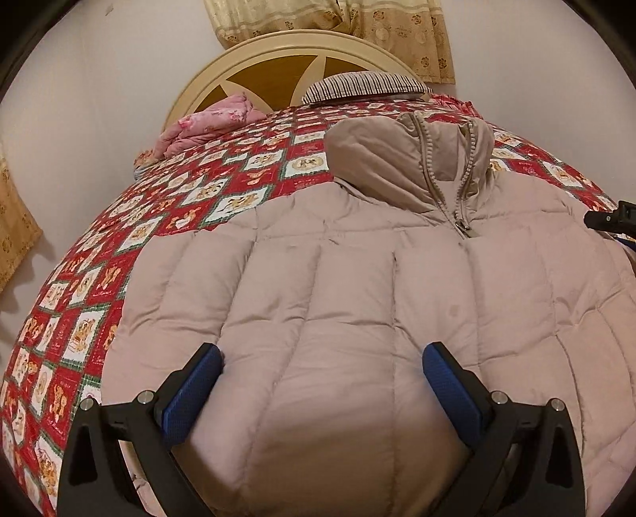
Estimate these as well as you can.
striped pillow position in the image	(357, 85)
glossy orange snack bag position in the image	Not found.
